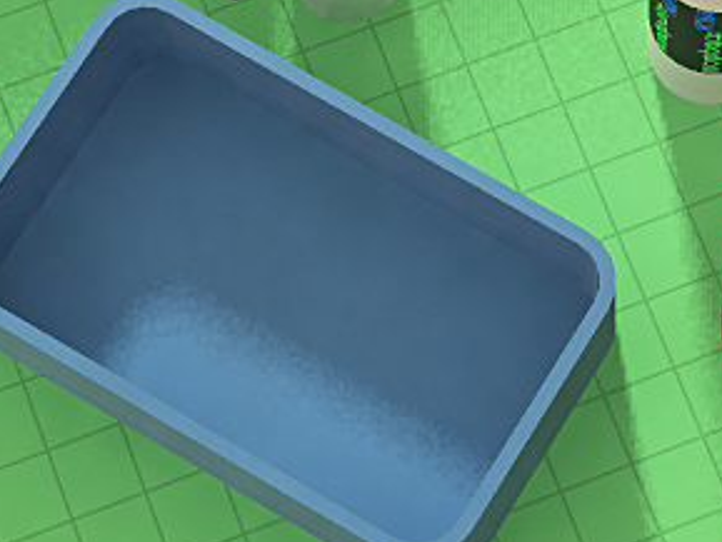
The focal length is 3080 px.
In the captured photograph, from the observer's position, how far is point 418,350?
141.9 cm

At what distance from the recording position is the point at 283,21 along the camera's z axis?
1.48 metres

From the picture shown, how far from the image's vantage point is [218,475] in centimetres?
139.9

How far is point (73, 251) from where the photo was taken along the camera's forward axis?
4.743 ft

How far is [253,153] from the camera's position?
1453 millimetres

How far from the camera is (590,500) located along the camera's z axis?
4.574ft
